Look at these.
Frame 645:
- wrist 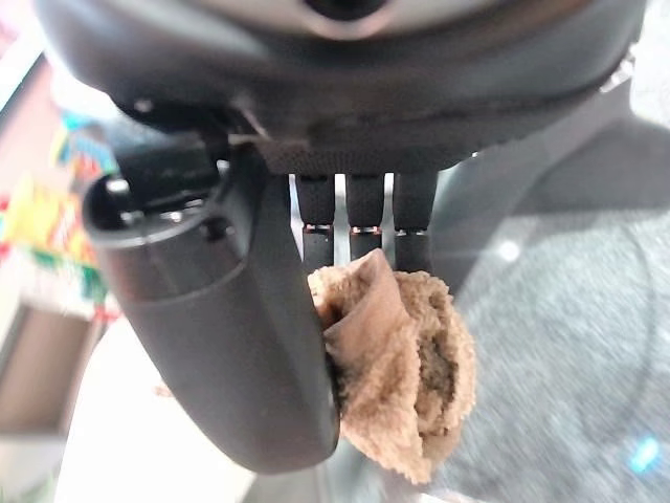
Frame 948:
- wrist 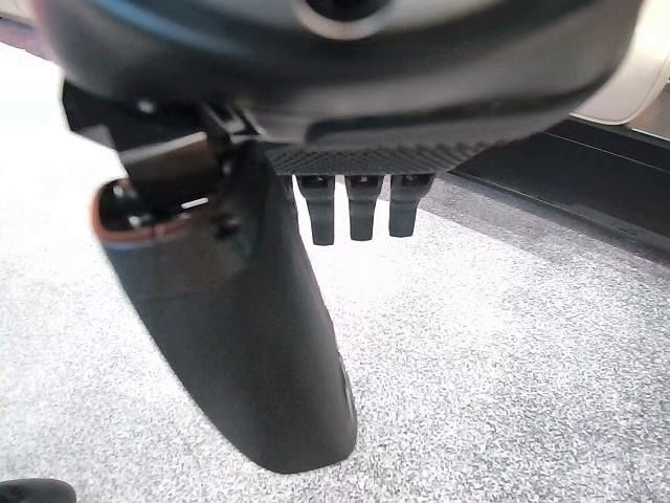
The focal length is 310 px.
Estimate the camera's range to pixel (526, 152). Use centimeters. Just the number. 63.9
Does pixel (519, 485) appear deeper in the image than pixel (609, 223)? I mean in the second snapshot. No
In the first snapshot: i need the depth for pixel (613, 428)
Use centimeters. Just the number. 35.9
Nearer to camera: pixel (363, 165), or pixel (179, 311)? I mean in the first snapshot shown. pixel (179, 311)
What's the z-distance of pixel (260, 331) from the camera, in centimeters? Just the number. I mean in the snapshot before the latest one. 6.7
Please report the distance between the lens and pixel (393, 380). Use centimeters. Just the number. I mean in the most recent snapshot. 45.5
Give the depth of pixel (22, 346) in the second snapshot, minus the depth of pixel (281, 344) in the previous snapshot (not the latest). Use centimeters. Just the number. 44.7
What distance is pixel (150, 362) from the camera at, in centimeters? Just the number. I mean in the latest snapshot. 49.8
